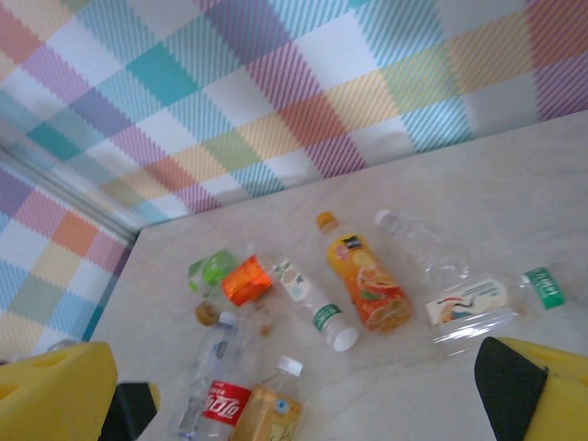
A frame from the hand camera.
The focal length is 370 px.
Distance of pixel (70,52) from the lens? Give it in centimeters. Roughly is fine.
56
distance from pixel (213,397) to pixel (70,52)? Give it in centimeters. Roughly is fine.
56
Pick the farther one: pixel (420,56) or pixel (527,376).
pixel (420,56)
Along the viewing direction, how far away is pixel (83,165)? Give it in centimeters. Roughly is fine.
80
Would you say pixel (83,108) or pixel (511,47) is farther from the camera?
pixel (83,108)
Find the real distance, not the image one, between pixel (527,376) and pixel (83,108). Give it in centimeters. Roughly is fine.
76
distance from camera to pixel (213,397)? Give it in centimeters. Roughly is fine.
46
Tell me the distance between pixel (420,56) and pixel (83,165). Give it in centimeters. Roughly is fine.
71
